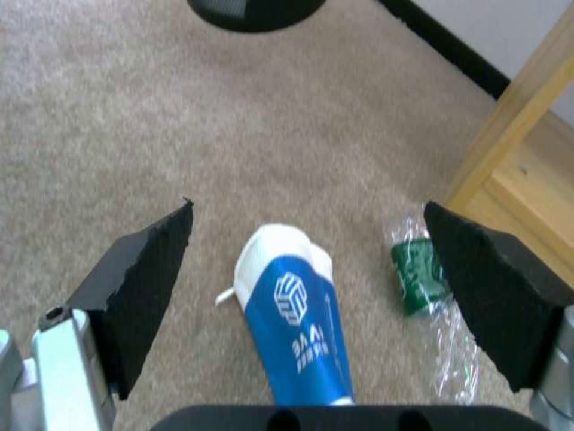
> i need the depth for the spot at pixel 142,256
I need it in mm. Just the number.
82
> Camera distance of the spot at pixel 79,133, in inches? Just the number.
11.2
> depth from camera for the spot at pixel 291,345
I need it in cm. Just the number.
19.3
